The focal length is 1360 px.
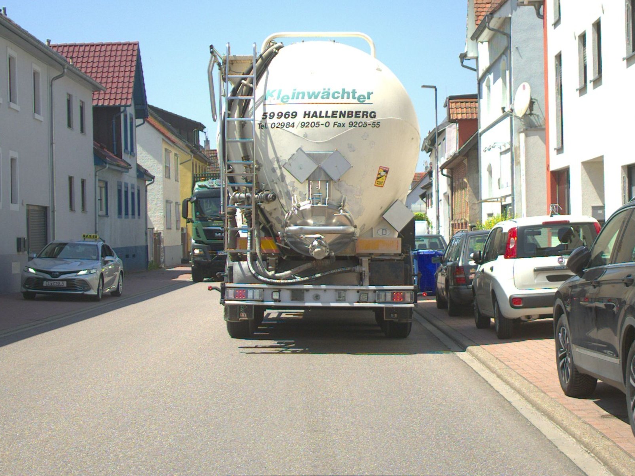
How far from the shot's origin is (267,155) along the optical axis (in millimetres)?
15948

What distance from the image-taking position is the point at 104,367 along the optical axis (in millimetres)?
15046

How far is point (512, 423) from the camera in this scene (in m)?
10.4

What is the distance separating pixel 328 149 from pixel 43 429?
6287mm

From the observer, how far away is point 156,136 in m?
71.3

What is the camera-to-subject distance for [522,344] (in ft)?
55.1

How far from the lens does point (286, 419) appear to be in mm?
10627

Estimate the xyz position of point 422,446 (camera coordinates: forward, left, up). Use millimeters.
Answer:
(9329, -721, -1424)

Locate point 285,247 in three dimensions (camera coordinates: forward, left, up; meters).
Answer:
(16.35, 0.39, -0.12)

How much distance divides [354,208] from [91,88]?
3202 cm

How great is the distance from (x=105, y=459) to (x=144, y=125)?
51525 millimetres

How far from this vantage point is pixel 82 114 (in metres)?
45.3

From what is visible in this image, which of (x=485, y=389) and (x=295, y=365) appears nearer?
(x=485, y=389)

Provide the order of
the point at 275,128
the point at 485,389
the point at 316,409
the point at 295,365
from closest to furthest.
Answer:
1. the point at 316,409
2. the point at 485,389
3. the point at 295,365
4. the point at 275,128

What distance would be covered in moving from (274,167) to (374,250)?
1595 mm

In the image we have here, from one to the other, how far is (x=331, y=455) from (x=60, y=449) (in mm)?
1843

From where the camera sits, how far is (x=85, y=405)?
38.3ft

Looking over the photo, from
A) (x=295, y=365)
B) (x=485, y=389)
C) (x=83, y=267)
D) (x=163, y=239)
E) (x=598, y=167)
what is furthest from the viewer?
(x=163, y=239)

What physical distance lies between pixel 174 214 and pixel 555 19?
40.8 metres

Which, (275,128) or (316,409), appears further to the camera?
(275,128)

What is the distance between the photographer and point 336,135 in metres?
15.8

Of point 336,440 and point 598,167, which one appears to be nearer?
point 336,440

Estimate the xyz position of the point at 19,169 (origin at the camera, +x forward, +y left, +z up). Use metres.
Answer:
(35.48, 7.76, 1.78)
